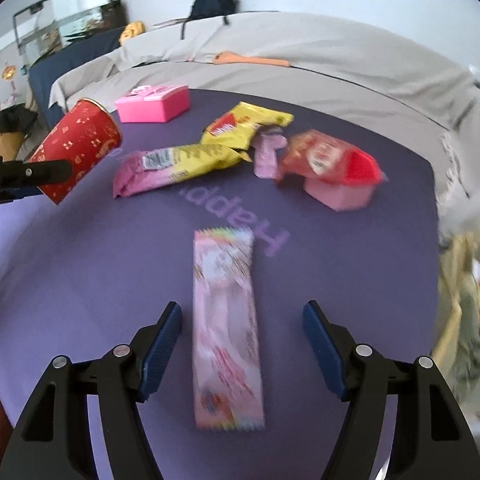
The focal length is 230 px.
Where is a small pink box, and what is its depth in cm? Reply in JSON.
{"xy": [338, 192], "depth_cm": 16.1}
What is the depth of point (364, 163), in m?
0.179
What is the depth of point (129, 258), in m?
0.149
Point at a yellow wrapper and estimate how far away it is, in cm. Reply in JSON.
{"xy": [242, 126], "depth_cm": 22.5}
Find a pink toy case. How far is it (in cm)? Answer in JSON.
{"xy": [153, 103], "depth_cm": 27.0}
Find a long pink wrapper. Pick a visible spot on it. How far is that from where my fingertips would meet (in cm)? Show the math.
Where the fingertips would meet: pixel (243, 311), depth ~ 12.9 cm
Long pink wrapper: pixel (227, 325), depth ~ 11.7 cm
Forward = object depth - fingertip depth = 11.7 - 12.9 = -1.2 cm
Right of the fingertips ~ -0.9 cm
Down from the fingertips ~ 0.5 cm
Distance = sqrt(forward**2 + right**2 + down**2) = sqrt((-1.2)**2 + (-0.9)**2 + 0.5**2) = 1.6 cm
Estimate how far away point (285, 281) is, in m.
0.138
